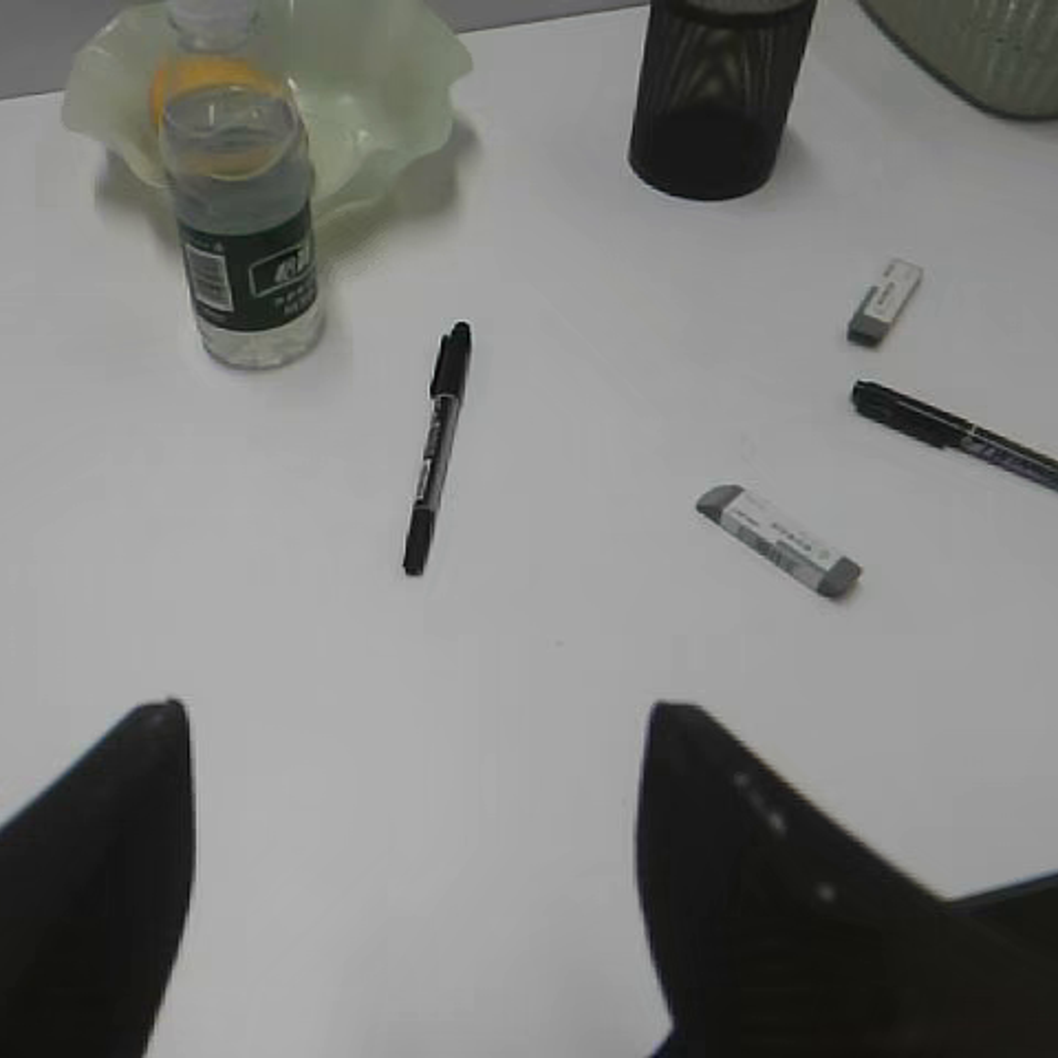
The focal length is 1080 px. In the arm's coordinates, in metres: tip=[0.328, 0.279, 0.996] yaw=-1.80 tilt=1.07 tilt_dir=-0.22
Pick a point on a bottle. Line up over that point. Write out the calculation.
Bottle: pixel (243, 219)
Going straight down, the gripper lands: below the image
Offset right in the image ≈ -0.067 m
Offset up in the image ≈ 0.315 m
Image right, in the arm's axes = (cos(yaw), sin(yaw)) = (cos(-1.80), sin(-1.80)) = (-0.227, -0.974)
Image up, in the arm's axes = (-sin(yaw), cos(yaw)) = (0.974, -0.227)
Move = offset right × image right + offset up × image up = -0.067 × (-0.227, -0.974) + 0.315 × (0.974, -0.227) = (0.322, -0.006) m
Target = tip + move = (0.328, 0.279) + (0.322, -0.006) = (0.650, 0.273) m
Distance to move = √(0.322² + (-0.006)²) = 0.322 m
Lined up already (within 0.02 m)? 0.322 ≥ 0.02, so no
